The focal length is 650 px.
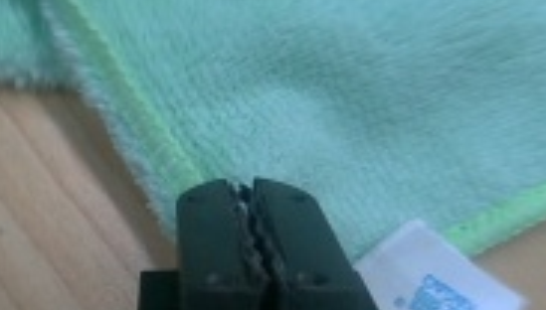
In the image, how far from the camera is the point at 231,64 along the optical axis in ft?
0.406

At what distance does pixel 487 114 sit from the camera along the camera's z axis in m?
0.129

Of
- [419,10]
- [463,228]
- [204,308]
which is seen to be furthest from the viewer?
[419,10]

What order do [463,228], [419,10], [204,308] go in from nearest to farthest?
[204,308], [463,228], [419,10]

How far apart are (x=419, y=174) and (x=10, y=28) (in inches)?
3.17

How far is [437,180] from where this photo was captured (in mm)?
118

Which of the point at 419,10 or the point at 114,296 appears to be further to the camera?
the point at 419,10

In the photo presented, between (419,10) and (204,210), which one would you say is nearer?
(204,210)

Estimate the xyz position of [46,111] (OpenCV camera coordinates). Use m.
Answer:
(-0.045, -0.009, 0.125)

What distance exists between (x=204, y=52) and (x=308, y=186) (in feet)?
0.109

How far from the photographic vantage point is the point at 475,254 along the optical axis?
11.3 centimetres

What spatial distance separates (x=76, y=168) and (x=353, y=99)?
55 mm

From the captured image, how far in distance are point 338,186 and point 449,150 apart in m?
0.023

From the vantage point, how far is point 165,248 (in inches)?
4.54

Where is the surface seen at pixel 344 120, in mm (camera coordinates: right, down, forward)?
(13, -6, 124)

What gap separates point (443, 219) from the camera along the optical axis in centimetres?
11.4

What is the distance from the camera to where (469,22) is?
0.452 ft

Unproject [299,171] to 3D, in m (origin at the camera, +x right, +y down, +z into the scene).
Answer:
(0.004, 0.003, 0.115)

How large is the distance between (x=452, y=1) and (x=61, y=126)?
8.3 centimetres

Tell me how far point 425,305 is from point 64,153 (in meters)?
0.072

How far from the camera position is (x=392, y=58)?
129 mm

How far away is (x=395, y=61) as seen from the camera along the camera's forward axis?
12.9cm

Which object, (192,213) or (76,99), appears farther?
(76,99)
